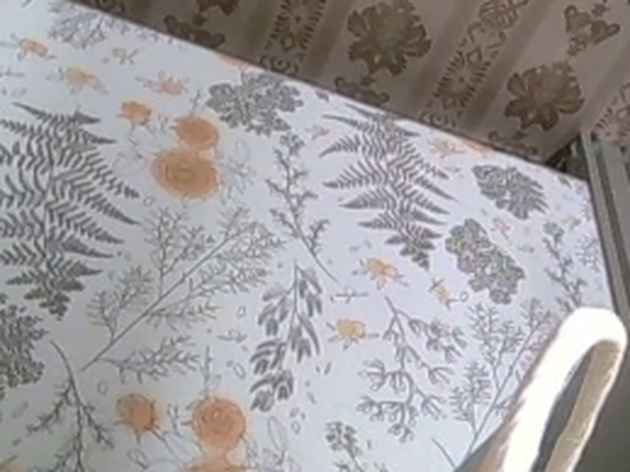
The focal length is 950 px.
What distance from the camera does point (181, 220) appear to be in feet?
1.866

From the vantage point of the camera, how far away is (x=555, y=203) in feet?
2.342

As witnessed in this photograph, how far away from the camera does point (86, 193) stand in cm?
55.7

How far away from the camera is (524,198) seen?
27.64 inches

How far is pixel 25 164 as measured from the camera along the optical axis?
0.558 metres

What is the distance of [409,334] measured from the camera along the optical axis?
0.566m

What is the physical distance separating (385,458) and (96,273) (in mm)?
181

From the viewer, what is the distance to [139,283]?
525mm

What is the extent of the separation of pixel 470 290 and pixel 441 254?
0.108 ft

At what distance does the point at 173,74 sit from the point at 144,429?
0.916ft

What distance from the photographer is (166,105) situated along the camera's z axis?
63.5 cm

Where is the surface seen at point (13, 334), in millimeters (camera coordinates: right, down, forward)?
(-143, 47, 479)

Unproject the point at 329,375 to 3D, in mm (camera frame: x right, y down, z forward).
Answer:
(9, 76, 525)

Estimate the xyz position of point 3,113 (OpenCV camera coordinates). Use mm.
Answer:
(-179, -72, 581)

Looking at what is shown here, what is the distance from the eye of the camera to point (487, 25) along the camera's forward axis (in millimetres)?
735
